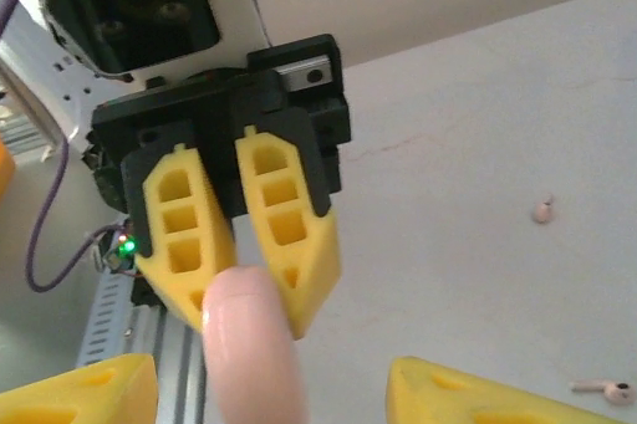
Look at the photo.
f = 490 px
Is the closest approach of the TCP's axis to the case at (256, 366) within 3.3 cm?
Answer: Yep.
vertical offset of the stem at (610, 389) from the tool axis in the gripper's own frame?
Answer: 6.3 in down.
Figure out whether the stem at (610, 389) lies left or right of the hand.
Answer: Right.
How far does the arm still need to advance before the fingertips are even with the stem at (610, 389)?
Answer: Approx. 5.6 in.
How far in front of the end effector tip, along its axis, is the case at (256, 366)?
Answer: Approx. 0.6 in.
